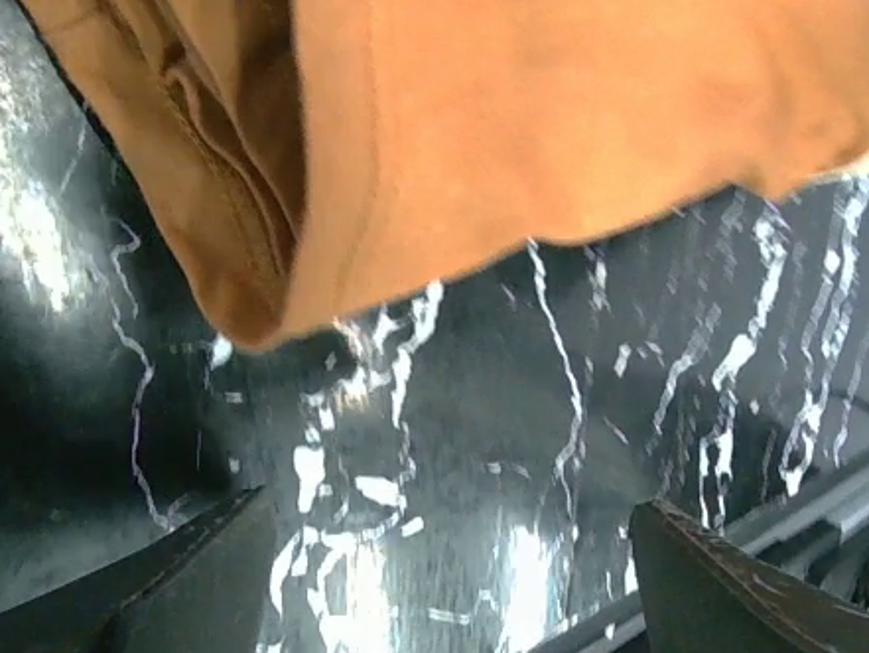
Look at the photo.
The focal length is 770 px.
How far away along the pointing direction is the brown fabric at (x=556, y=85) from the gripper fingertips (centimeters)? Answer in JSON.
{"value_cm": 5.0}

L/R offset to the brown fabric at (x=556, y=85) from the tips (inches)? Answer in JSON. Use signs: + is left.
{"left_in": -0.7}

